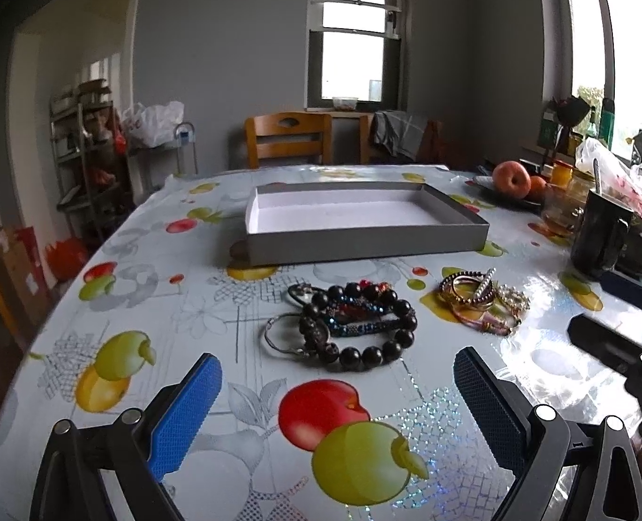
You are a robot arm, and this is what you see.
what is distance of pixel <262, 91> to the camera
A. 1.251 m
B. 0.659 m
A. 1.251 m

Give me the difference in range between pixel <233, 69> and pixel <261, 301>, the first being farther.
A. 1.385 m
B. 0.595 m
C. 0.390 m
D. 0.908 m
D. 0.908 m

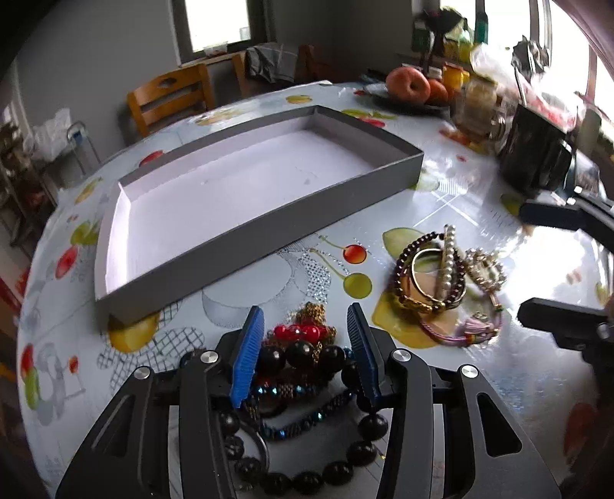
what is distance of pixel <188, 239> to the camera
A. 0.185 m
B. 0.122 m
A. 0.185 m

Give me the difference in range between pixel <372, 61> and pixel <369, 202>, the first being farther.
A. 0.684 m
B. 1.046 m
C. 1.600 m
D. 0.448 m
A. 0.684 m

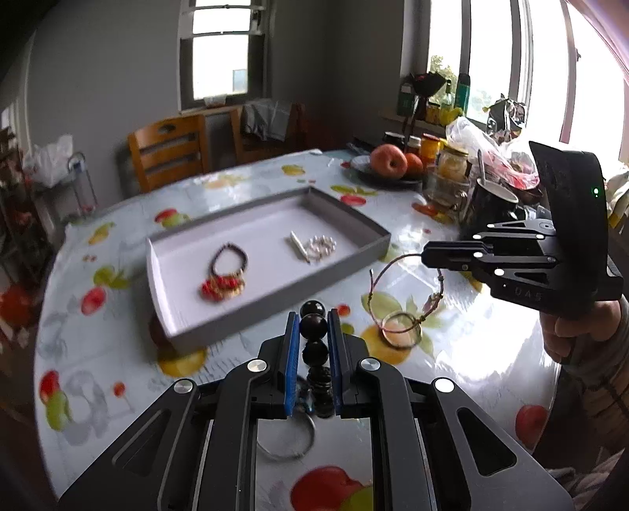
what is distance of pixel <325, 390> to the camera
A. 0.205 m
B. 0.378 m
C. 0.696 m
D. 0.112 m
D. 0.112 m

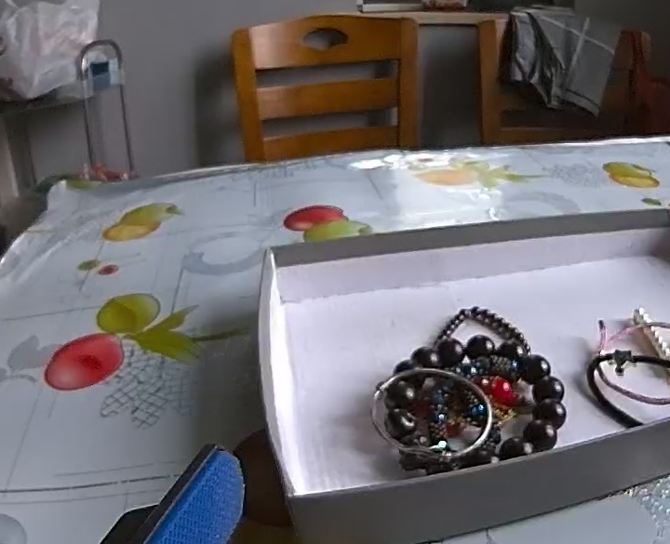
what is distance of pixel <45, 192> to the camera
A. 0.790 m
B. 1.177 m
B. 1.177 m

